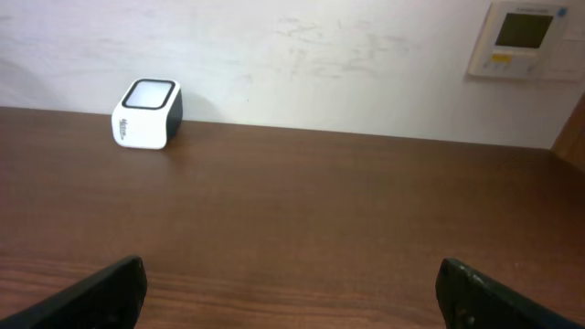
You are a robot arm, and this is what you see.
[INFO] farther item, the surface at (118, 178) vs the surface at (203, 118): the surface at (203, 118)
